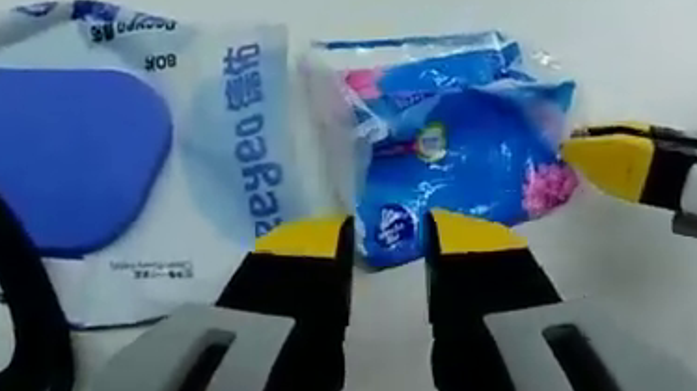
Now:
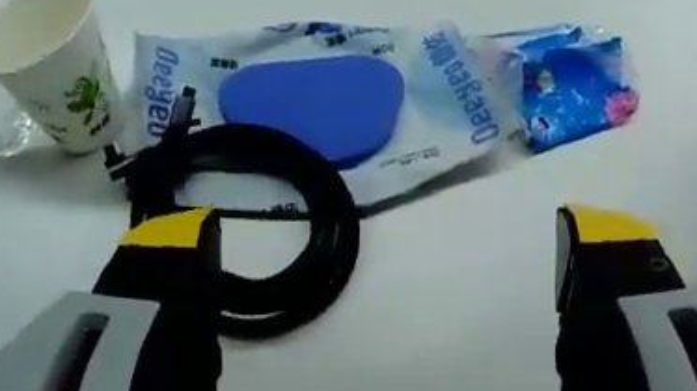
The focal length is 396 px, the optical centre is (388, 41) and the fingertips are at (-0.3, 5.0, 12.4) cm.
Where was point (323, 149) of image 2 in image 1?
[36, 229]
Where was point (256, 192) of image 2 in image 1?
out of view
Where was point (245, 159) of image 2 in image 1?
out of view
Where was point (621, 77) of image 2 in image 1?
[560, 142]
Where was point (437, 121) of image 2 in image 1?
[207, 211]
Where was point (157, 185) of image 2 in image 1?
out of view
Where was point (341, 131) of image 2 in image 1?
[72, 198]
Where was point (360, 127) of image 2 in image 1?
[97, 196]
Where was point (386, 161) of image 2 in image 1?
[119, 263]
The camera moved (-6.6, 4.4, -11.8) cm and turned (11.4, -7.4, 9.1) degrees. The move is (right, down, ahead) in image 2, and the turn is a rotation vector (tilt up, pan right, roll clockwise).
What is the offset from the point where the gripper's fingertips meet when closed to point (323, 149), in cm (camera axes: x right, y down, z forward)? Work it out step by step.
Same point in image 1: (36, 229)
Lens distortion: too large to triangulate
Depth ≈ 20.0 cm
Right of the camera ≈ -3.4 cm
Down from the camera ≈ 5.7 cm
From the fingertips = (right, down, depth) - fingertips = (-3.4, 5.7, 20.0) - (-0.3, 5.0, 12.4) = (-3.1, 0.7, 7.6) cm
Would the fingertips close on that exact spot? no
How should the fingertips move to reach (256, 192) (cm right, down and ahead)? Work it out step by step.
Same point in image 1: out of view, so can't triangulate
Depth ≈ 17.8 cm
Right of the camera ≈ -6.5 cm
Down from the camera ≈ 7.5 cm
From the fingertips = (right, down, depth) - fingertips = (-6.5, 7.5, 17.8) - (-0.3, 5.0, 12.4) = (-6.2, 2.5, 5.4) cm
Would the fingertips close on that exact spot? no
